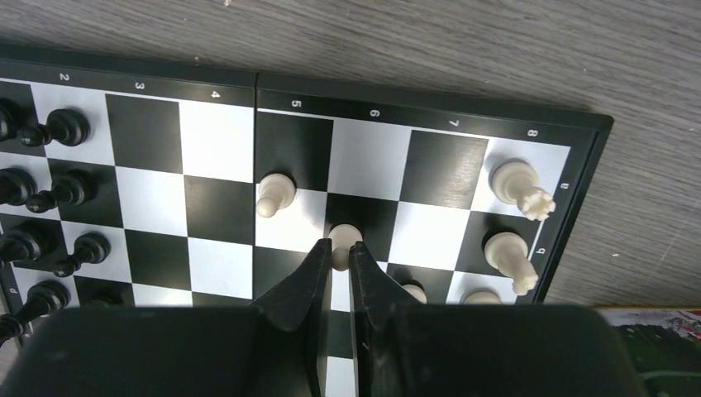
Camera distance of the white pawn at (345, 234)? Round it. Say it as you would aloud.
sixteen centimetres
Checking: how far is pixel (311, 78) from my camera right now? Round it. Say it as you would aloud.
fifteen centimetres
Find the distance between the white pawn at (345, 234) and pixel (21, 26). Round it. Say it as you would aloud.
seventeen centimetres
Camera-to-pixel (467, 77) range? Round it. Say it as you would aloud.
fifteen centimetres
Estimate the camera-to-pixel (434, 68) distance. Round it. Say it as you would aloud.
fifteen centimetres
